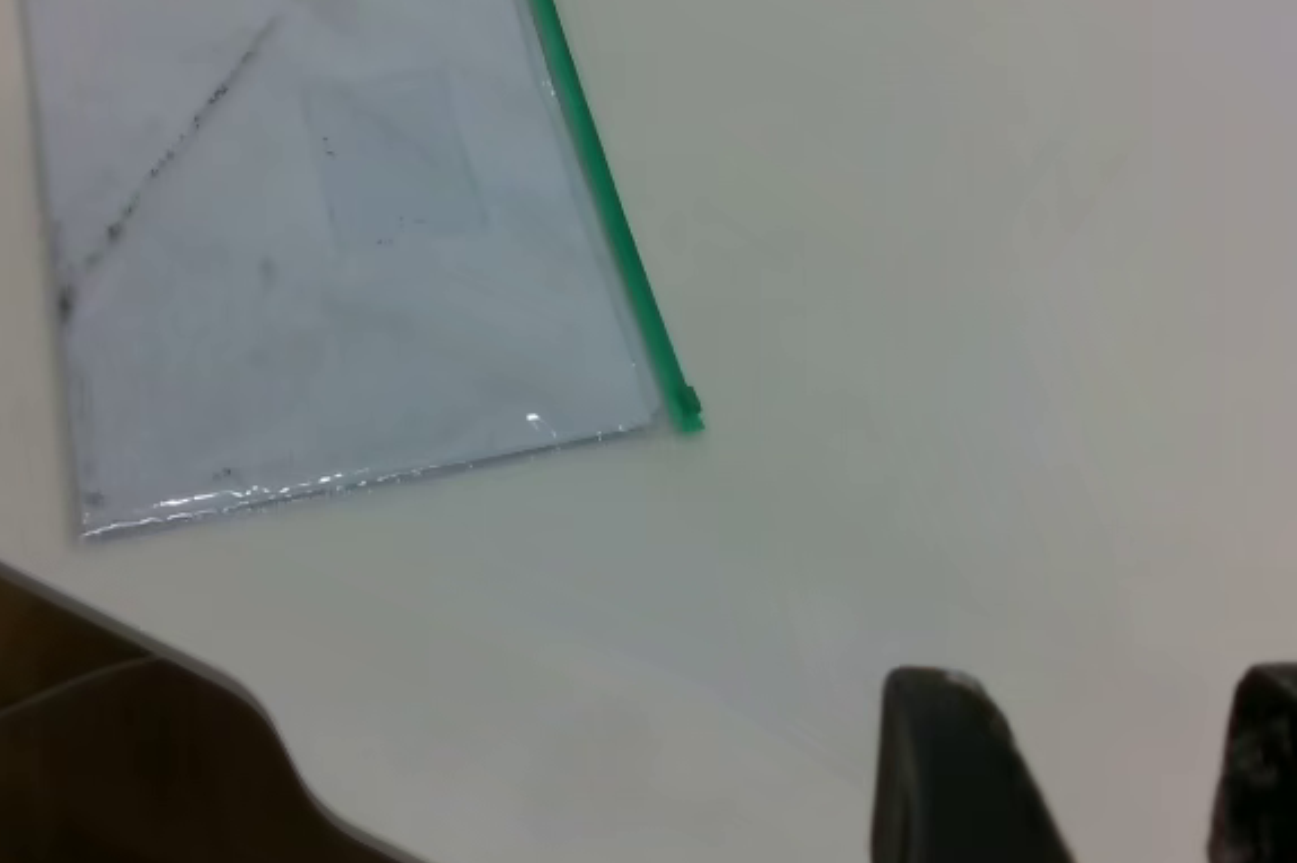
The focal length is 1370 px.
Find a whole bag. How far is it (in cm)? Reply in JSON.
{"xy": [326, 199], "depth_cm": 56.3}
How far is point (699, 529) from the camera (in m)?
0.504
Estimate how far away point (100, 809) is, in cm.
114.5
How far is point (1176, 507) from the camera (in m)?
0.528
